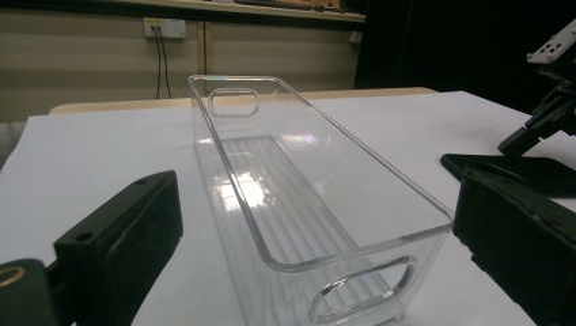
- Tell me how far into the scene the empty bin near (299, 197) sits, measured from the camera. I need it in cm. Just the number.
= 26.8
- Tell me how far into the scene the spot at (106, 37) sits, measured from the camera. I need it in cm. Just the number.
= 122.8
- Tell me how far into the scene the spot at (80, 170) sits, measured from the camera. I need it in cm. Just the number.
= 27.2
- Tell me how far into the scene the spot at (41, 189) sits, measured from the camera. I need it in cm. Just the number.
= 24.5
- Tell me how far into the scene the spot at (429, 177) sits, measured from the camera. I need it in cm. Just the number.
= 32.8
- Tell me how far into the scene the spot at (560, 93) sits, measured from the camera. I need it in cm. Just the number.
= 36.1
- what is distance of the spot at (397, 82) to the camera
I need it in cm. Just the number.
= 156.1
